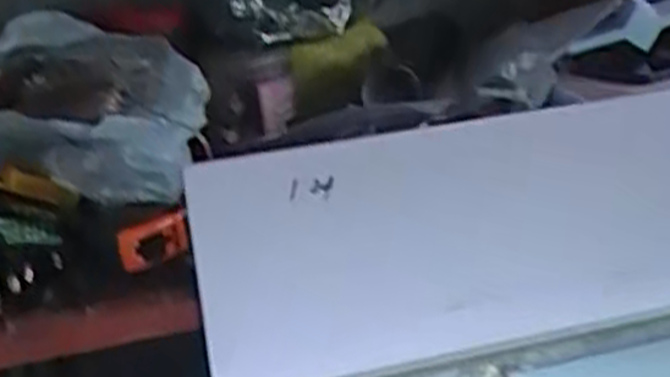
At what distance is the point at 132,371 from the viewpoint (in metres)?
0.810

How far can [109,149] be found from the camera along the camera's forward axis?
31.41 inches

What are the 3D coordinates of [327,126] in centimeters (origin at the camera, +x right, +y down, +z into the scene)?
(-0.8, -5.9, 91.7)

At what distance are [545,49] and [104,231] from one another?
0.428 m

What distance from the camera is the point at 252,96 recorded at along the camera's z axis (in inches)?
36.53

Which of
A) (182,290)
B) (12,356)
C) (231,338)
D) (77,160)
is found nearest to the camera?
(12,356)

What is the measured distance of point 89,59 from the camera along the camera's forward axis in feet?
2.836

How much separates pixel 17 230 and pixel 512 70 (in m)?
0.453

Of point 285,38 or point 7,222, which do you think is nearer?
point 7,222

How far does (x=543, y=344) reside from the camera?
30.28 inches

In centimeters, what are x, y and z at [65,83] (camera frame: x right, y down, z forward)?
(-24.3, -9.4, 85.1)

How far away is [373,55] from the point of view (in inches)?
37.12

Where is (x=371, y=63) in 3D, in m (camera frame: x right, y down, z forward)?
(0.036, -0.124, 0.947)

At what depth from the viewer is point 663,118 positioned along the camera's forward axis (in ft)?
2.388

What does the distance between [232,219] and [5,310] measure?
203 millimetres

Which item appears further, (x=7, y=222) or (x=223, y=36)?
(x=223, y=36)

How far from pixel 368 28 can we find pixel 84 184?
35.4 cm

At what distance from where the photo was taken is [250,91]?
0.929 m

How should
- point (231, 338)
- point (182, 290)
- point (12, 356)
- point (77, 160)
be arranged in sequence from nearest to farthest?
point (12, 356) → point (182, 290) → point (77, 160) → point (231, 338)

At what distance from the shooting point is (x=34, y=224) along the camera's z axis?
757 mm

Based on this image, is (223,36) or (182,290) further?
(223,36)

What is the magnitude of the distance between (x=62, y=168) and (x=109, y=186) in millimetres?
54

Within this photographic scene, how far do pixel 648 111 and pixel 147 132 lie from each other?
0.406 metres
